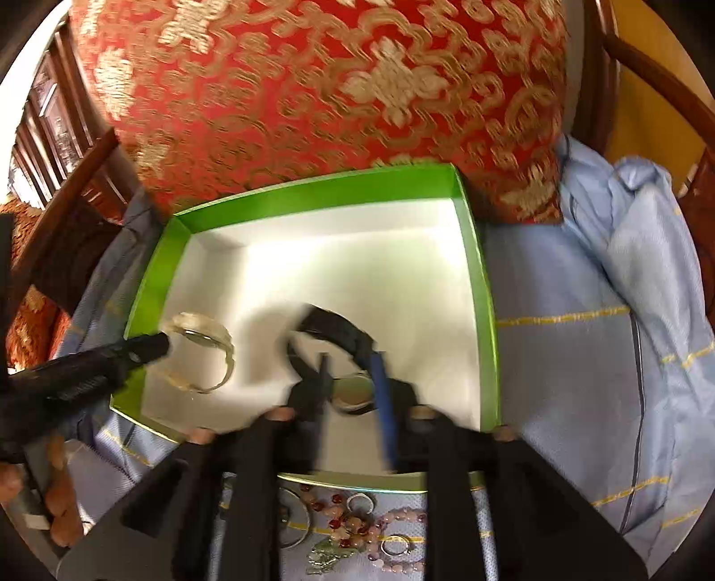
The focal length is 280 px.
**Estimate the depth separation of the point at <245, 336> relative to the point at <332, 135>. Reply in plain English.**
In this image, the point at <245, 336> is behind the point at <332, 135> by roughly 6.8 centimetres.

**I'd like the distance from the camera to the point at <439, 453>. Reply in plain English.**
From the viewpoint of this photo, the point at <439, 453> is 6.2 centimetres away.

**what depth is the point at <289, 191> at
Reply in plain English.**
From where the picture was taken, the point at <289, 191> is about 21.2 centimetres away.

